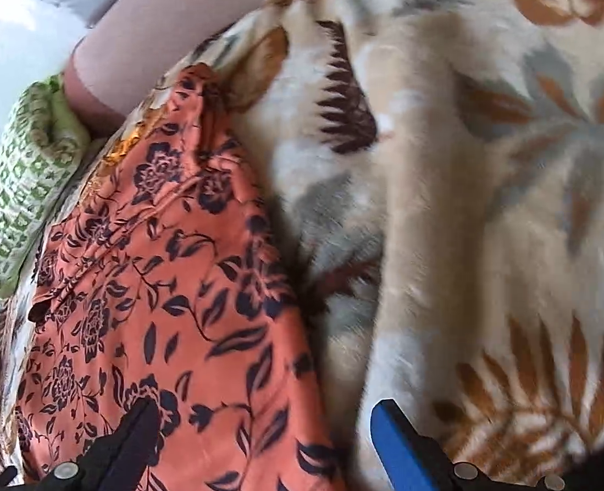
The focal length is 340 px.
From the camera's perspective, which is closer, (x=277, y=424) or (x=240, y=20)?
(x=277, y=424)

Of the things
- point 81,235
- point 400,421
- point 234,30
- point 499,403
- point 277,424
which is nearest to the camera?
point 400,421

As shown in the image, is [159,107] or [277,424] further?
[159,107]

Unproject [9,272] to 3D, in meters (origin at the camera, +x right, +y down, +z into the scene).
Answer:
(-0.744, 0.030, 0.630)

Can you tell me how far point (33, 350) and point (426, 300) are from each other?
0.554 meters

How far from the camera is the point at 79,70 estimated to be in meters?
0.565

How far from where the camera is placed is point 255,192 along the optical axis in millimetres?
243

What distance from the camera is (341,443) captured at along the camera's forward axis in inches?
5.65

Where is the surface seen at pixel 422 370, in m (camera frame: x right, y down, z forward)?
(0.053, 0.052, 0.133)

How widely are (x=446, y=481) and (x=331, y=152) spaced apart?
200mm

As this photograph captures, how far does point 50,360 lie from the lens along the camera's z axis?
1.168 feet

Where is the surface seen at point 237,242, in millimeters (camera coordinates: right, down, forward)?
(-43, -2, 222)

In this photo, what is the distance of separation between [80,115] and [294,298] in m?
0.750

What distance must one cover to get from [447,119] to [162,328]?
234 millimetres

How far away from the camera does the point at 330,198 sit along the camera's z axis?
207 mm

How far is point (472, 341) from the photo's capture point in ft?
0.438

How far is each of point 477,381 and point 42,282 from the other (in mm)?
600

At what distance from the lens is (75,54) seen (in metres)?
0.579

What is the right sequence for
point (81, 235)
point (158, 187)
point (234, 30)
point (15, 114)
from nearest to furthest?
point (158, 187) < point (81, 235) < point (234, 30) < point (15, 114)

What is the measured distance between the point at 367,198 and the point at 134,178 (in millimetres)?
304

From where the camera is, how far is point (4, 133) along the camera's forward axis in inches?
23.01

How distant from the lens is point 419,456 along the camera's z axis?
0.074 m

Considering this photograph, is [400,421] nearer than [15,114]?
Yes
